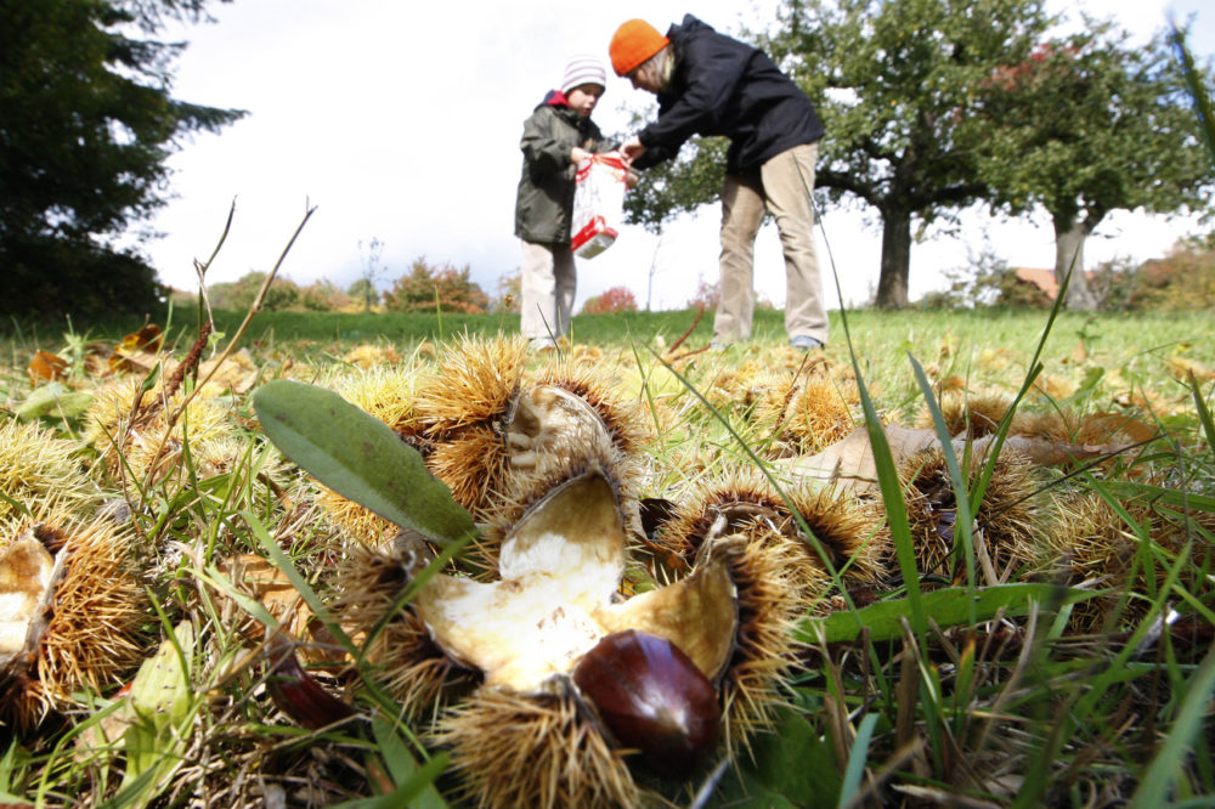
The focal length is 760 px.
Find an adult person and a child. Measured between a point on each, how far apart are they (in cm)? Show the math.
Adult person: pixel (752, 158), depth ≈ 308.3 cm
Child: pixel (554, 197), depth ≈ 349.1 cm
Offset in the image plane ≈ 83.1 cm
Depth offset = 349.1 - 308.3 = 40.8 cm
Distance = √(offset in the image plane² + depth offset²) = √(83.1² + 40.8²) = 92.6 cm
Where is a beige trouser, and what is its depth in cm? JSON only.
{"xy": [796, 245], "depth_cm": 299.4}
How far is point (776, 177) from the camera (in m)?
3.019
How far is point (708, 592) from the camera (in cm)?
61.1
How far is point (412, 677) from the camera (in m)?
0.598
